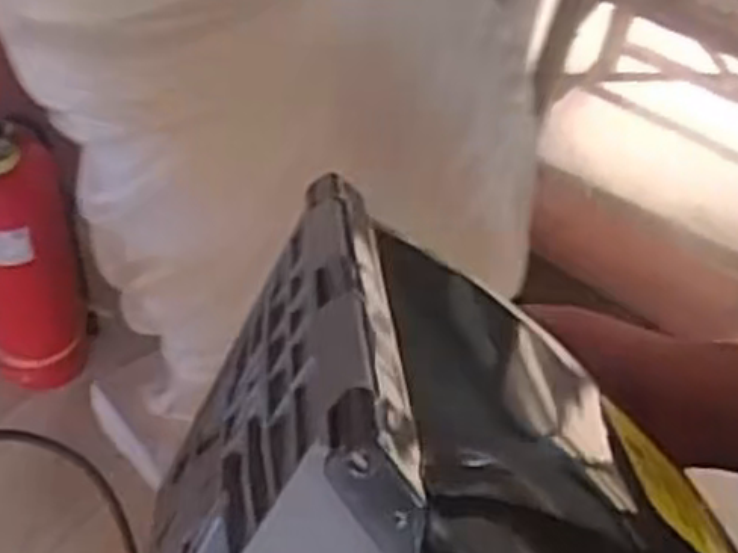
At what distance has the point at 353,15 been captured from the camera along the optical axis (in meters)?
0.892

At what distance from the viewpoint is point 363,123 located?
0.935m

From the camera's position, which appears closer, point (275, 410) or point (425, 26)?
point (275, 410)

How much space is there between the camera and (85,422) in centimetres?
153.8

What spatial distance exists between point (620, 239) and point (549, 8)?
1.280 feet

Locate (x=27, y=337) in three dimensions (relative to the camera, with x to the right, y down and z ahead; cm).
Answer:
(-45.4, 8.2, 145.2)

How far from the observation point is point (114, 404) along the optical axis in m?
1.475

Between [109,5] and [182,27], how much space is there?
0.184 feet

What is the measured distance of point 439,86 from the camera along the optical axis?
95.1 cm

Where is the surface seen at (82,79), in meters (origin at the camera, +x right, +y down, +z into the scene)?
(-0.217, -0.149, 0.830)

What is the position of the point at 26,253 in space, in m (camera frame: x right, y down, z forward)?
(-0.417, -0.028, 1.329)

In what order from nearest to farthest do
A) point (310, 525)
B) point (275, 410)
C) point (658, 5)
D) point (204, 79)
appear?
point (310, 525) < point (275, 410) < point (204, 79) < point (658, 5)

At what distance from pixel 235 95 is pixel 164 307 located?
1.436 feet

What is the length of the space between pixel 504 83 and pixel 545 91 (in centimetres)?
87.1

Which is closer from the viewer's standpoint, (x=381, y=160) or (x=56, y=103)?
(x=56, y=103)

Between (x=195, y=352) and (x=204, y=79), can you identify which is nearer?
(x=204, y=79)

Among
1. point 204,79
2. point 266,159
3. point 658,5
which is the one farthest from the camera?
point 658,5

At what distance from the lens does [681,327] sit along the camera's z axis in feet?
5.858

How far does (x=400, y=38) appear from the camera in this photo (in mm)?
916

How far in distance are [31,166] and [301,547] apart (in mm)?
1067

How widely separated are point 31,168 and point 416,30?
565 millimetres

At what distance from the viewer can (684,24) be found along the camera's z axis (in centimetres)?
159.3

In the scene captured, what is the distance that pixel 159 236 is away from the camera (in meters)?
1.071
